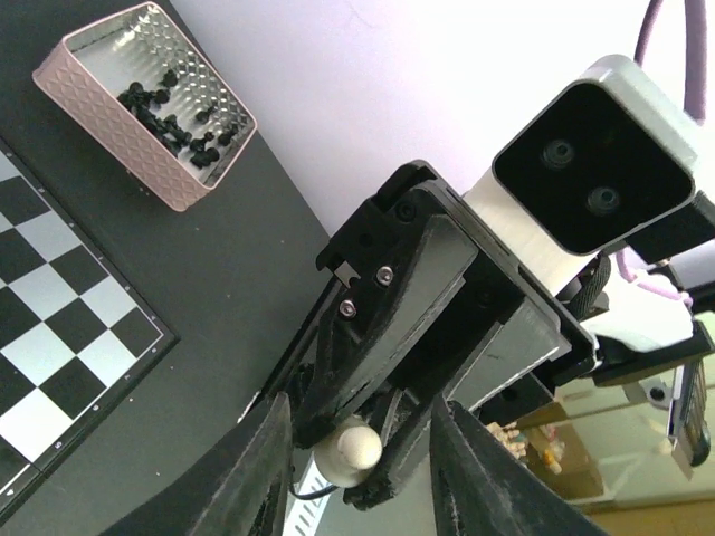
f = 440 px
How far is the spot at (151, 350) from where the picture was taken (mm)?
Approx. 354 millimeters

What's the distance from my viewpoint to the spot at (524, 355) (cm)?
Approx. 12.9 centimeters

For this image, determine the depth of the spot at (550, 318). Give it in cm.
Approx. 14.2 centimeters

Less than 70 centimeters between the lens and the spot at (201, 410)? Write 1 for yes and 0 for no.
1

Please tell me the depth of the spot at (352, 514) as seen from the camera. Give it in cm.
Approx. 49.3 centimeters

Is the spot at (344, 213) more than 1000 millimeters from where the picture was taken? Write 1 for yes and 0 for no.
0

